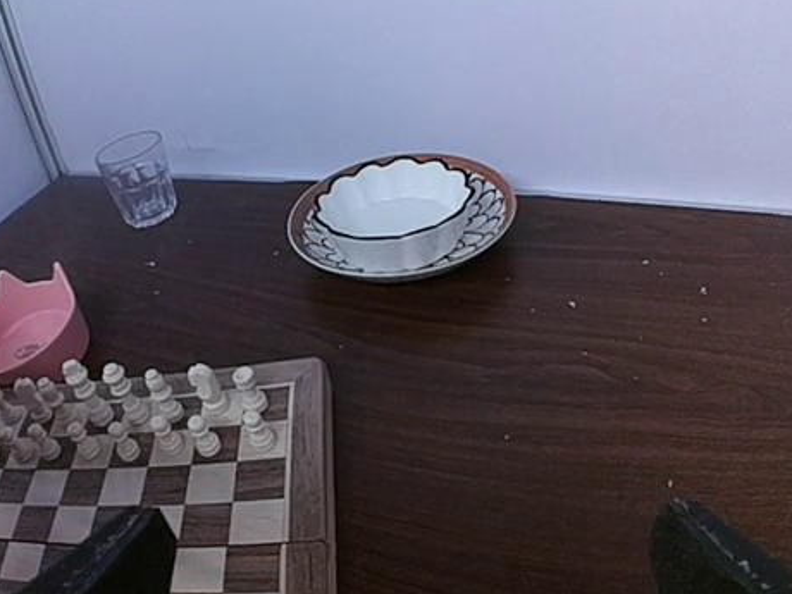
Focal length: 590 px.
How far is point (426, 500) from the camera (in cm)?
31.9
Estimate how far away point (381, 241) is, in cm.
45.7
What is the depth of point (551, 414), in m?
0.359
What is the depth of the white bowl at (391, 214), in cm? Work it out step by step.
Physical span ~ 13.3 cm
Edges: (315, 214), (467, 214)
Span in pixels = 467 - 315 = 152 px
Depth = focal length * physical span / span in pixels = 590 * 13.3 / 152 = 51.6 cm
